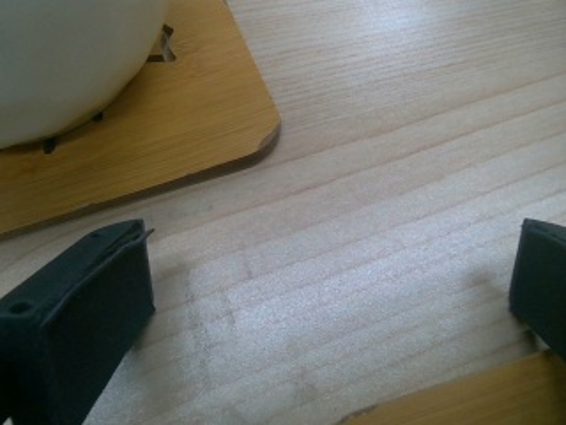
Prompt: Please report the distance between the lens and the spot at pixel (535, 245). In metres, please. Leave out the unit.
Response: 0.077

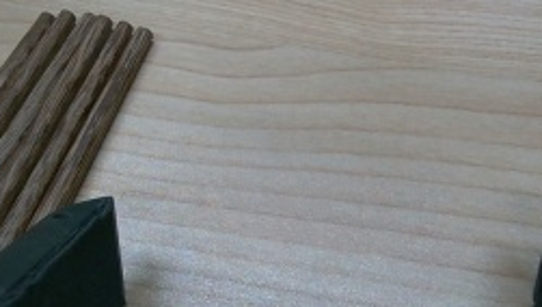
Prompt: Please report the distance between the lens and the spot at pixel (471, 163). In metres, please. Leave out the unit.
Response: 0.113

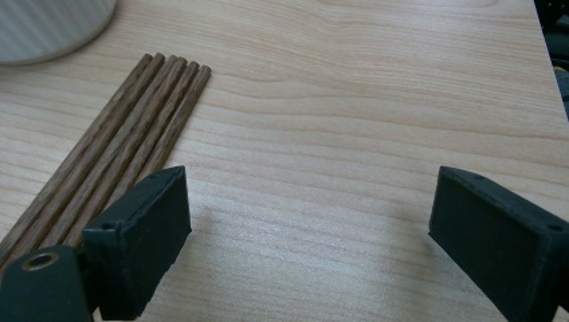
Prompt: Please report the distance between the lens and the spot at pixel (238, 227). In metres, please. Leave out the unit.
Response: 0.105

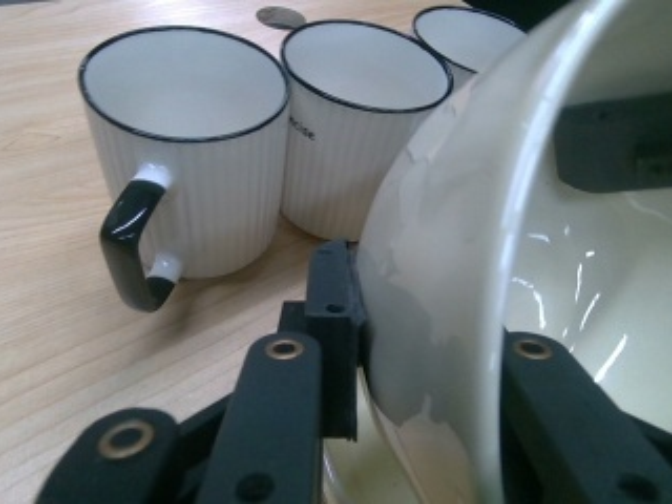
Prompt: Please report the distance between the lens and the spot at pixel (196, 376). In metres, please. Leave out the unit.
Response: 0.209

